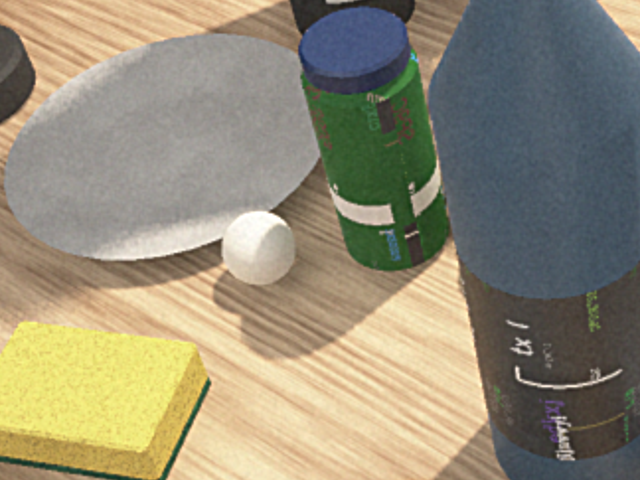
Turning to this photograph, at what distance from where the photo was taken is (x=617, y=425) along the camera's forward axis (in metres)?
0.620

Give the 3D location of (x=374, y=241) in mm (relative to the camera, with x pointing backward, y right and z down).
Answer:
(-773, 31, 1)

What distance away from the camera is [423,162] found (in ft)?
2.445

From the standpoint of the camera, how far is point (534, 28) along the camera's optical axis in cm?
48.4

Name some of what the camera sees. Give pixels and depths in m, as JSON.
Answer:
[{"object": "plate", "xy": [162, 147], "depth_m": 0.911}]

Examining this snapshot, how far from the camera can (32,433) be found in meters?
0.723

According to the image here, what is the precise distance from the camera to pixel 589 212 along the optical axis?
0.521m

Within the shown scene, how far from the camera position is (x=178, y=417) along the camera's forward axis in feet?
2.400

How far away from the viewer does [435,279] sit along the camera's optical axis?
30.93 inches

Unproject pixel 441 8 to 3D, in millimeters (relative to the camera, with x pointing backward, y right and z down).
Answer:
(-964, 87, -165)

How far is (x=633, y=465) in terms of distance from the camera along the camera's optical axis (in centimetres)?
64.8
